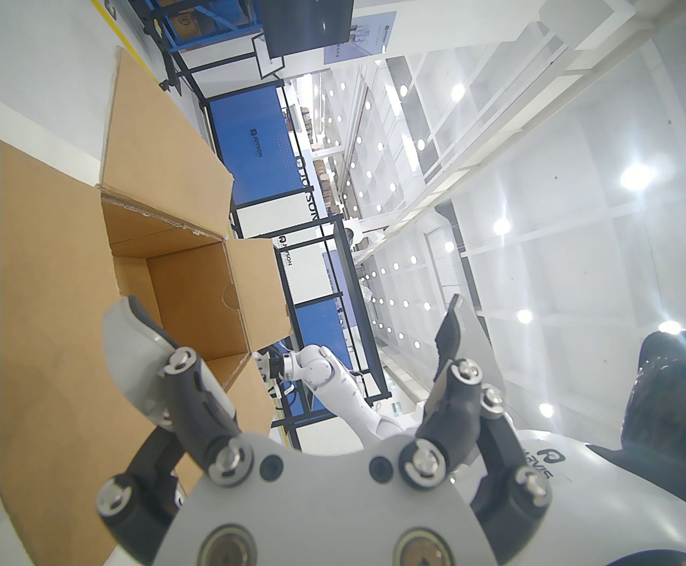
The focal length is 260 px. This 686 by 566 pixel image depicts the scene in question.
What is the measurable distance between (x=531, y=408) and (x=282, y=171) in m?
5.50

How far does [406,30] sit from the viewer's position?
2784 millimetres

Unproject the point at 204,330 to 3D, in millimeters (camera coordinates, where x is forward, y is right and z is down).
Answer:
(487, -235, 83)

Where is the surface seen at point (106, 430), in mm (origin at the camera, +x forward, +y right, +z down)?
(142, -131, 84)

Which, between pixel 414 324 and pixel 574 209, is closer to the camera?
pixel 574 209

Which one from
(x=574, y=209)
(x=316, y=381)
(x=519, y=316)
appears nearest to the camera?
(x=316, y=381)

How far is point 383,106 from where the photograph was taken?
16.800ft

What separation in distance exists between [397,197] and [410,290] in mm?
2332

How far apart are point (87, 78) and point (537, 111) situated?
5005 millimetres

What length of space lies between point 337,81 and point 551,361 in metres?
6.38

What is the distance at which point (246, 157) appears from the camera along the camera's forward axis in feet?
10.44

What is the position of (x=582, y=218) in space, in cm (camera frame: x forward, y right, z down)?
(327.4, 347.4, -94.2)

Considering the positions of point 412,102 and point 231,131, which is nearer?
point 231,131

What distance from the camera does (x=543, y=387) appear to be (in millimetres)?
4098

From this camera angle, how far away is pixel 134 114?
0.21 m

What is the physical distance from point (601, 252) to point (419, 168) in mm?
3446

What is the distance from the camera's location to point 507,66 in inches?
133.87

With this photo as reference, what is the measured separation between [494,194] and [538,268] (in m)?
1.44

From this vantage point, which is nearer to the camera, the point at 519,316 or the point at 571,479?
the point at 571,479

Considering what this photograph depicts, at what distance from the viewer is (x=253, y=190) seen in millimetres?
3193

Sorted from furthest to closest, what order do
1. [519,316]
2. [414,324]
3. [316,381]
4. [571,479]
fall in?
[414,324] → [519,316] → [316,381] → [571,479]

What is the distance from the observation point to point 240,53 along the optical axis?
2.78 meters

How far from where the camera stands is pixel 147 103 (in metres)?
0.23
